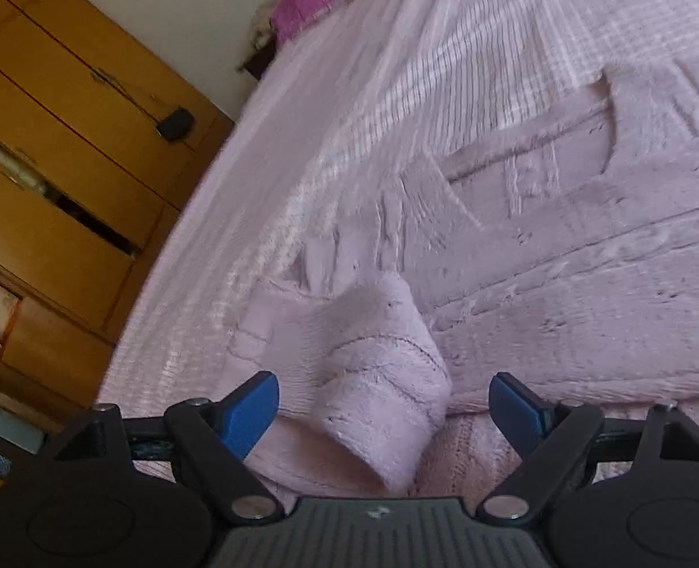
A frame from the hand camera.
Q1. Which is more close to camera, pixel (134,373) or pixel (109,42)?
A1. Out of pixel (134,373) and pixel (109,42), closest to the camera is pixel (134,373).

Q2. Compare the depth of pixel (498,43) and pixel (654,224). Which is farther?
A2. Of pixel (498,43) and pixel (654,224), the one sitting further away is pixel (498,43).

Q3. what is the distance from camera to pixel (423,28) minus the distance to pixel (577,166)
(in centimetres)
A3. In this image, pixel (423,28) is behind pixel (577,166) by roughly 30.0 centimetres.

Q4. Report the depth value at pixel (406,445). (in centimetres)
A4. The z-distance from the camera to pixel (406,445) is 17.7 centimetres.

